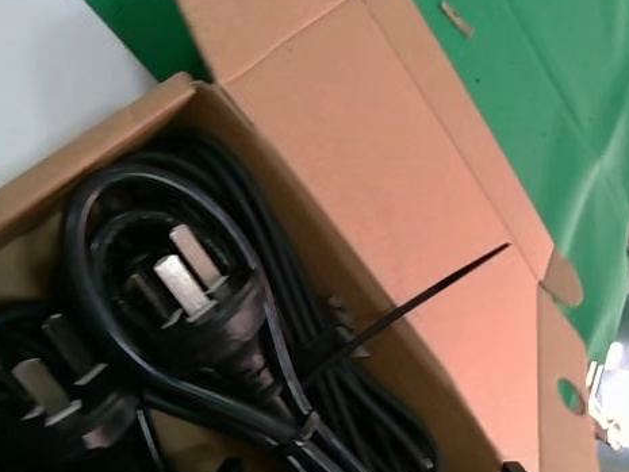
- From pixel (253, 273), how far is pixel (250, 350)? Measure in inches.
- Around 1.0 in, point to point.
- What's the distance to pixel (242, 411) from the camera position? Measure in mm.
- Depth: 164 mm.
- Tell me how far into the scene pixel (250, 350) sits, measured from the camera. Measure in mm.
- Approximately 167 mm.
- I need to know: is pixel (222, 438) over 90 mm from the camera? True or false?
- True.
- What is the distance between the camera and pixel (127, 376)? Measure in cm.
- About 15.3 cm.
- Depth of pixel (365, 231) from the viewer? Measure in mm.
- Close to 219 mm.
